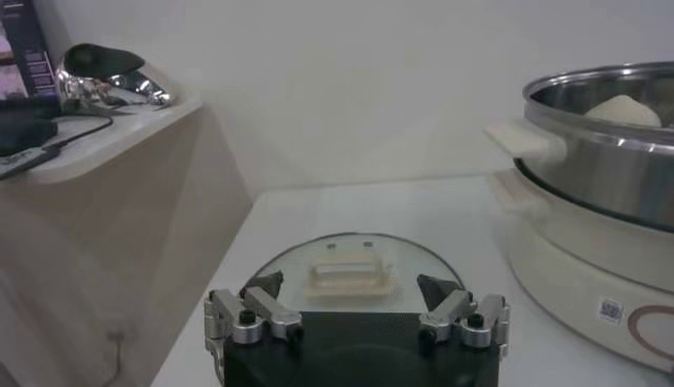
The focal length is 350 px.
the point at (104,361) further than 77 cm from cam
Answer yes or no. Yes
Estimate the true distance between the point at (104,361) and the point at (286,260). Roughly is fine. 93 cm
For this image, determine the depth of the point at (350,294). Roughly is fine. 42 cm
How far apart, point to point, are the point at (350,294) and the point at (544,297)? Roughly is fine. 21 cm
